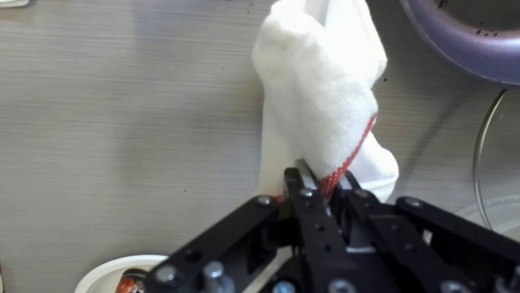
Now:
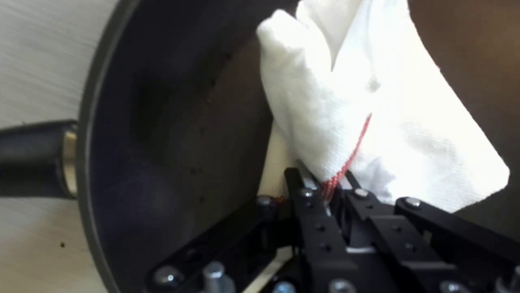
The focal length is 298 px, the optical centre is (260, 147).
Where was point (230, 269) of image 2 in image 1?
on the gripper
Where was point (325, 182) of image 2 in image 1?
moved
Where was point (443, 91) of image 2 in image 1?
out of view
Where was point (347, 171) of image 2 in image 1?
moved
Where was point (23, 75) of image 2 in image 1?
out of view
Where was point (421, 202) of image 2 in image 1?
on the gripper
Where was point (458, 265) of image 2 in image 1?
on the gripper
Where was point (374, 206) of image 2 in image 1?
on the gripper
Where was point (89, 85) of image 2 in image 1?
out of view
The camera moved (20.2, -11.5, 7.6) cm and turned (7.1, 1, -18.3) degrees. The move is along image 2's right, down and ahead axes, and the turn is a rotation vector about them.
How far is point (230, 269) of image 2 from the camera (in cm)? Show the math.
Same point in image 1: it moves with the camera, so can't triangulate
Depth by eye ≈ 9.2 cm
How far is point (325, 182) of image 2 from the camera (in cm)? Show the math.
Same point in image 1: it moved, so can't triangulate
Depth by eye ≈ 14.5 cm
